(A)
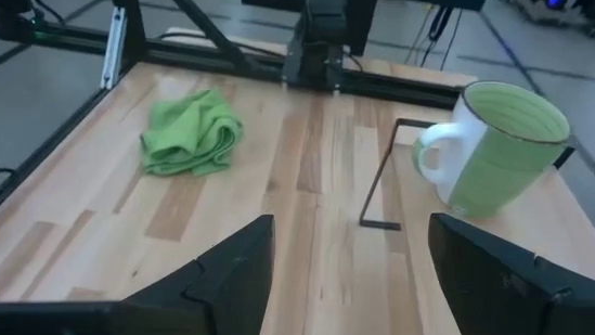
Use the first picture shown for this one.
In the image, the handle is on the right.
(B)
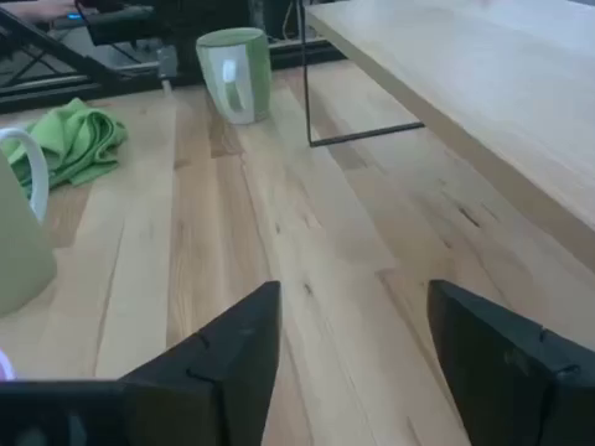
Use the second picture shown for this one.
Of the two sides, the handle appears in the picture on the left.
